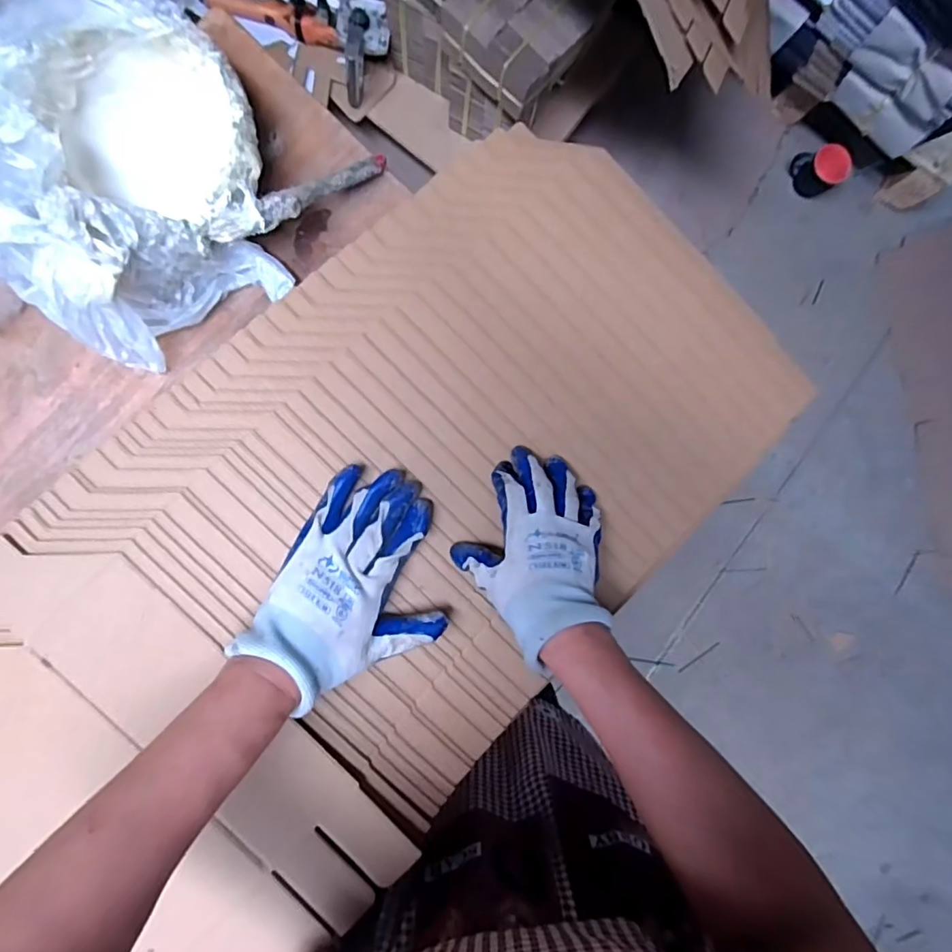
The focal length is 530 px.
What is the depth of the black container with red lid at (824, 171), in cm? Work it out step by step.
Edges: (791, 181), (852, 160)
Physical span ≈ 15.1 cm
Span in pixels = sqrt((852 - 791)^2 + (181 - 160)^2) = 65 px
Depth = focal length * physical span / span in pixels = 530 * 15.1 / 65 = 123.1 cm
